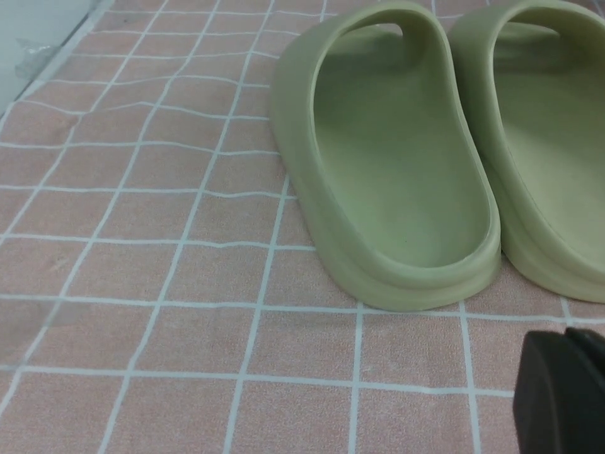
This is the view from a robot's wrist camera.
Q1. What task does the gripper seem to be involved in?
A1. Handling a pair of shoes

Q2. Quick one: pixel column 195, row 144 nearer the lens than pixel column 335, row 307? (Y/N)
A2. N

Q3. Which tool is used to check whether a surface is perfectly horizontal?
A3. A spirit level

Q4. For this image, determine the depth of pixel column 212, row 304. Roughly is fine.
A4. 28 cm

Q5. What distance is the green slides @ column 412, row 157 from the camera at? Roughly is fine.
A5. 32 cm

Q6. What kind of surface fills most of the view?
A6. A pinkish surface with a pale grid

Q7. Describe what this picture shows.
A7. A pair of pale green slip-on shoes sits side by side on a pinkish surface with a light grid pattern, with a dark gripper tip at the lower right.

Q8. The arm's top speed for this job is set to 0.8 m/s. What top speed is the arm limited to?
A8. 0.8 m/s

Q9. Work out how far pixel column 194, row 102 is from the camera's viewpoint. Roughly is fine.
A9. 41 cm

